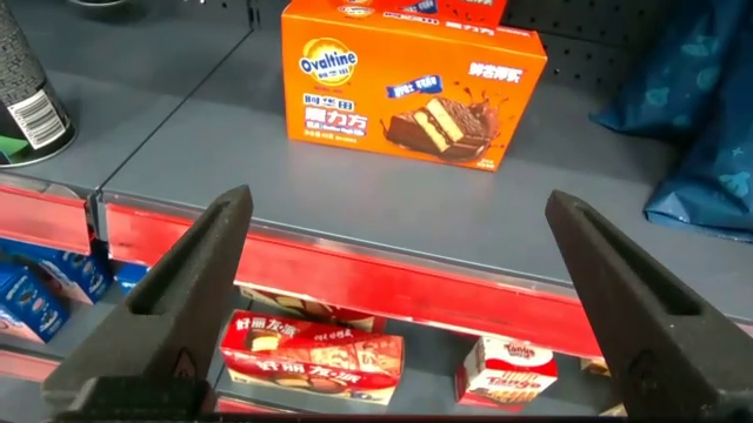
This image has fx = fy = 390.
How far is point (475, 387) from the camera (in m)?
0.550
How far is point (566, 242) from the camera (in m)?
0.111
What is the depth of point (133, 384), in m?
0.061
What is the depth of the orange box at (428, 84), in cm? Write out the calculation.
Actual size ≈ 17.4 cm
Edge pixels: (282, 61), (527, 101)
Size in the image = √((527 − 282)² + (101 − 61)²) = 248 px
Depth = focal length × actual size / size in the image = 390 × 17.4 / 248 = 27.4 cm
